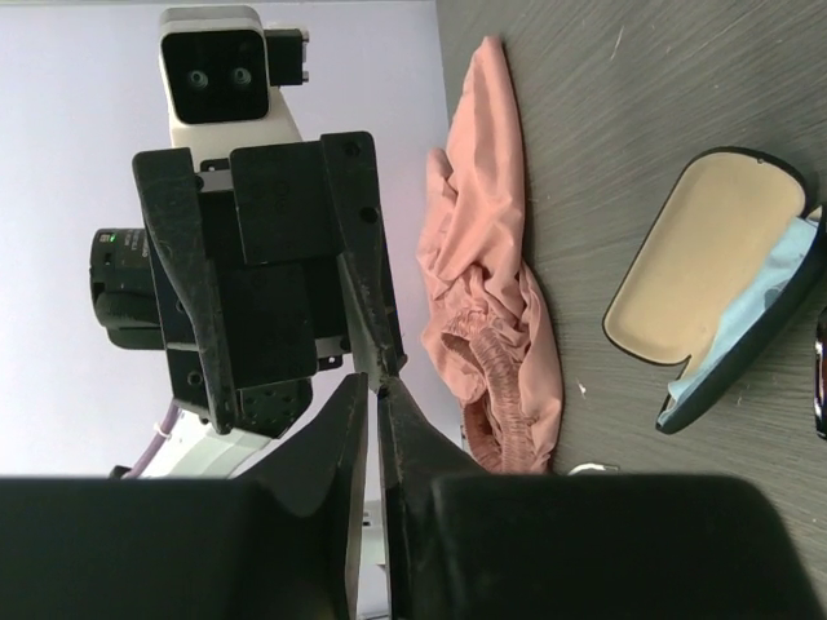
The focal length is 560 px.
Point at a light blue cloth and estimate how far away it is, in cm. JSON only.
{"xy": [759, 300], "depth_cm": 27.4}
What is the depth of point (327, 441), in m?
0.095
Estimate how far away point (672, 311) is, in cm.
35.2
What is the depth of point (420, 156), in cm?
90.3
